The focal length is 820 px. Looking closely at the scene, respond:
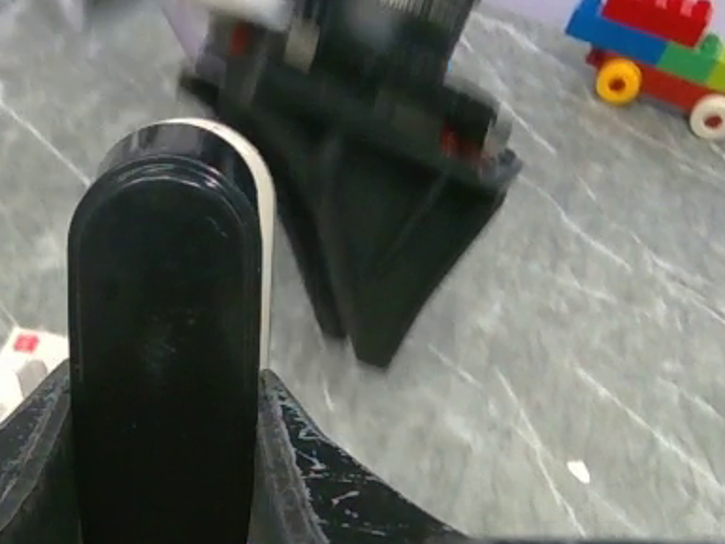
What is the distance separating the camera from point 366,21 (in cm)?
25.7

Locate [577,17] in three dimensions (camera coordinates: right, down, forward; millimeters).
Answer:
(143, -174, 597)

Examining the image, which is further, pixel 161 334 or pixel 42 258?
pixel 42 258

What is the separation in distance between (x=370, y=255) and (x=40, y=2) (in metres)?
0.36

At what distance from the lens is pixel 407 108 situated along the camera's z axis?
263 millimetres

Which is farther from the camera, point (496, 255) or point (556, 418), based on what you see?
point (496, 255)

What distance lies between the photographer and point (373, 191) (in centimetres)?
27.5

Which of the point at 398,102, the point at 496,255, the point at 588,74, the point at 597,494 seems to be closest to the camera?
the point at 398,102

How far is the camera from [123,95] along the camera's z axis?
0.46 m

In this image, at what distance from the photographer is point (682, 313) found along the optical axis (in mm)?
440

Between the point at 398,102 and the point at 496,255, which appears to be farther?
the point at 496,255

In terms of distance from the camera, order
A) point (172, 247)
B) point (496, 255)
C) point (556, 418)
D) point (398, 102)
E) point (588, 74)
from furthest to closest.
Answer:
1. point (588, 74)
2. point (496, 255)
3. point (556, 418)
4. point (398, 102)
5. point (172, 247)

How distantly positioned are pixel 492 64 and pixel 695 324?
0.25 m

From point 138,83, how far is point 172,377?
1.309 ft

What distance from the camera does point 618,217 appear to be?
49.4cm

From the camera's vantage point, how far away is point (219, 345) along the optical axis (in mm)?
111

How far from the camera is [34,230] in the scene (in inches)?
14.10

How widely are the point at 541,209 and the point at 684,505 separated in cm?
18.6

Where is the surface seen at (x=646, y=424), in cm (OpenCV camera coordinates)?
(11.9, 6.6, 37.4)

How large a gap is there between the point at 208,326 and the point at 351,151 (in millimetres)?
162

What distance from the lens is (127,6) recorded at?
24.1 cm

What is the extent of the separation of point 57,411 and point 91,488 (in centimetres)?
2.8

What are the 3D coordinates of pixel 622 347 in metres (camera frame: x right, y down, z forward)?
(0.119, 0.036, 0.409)
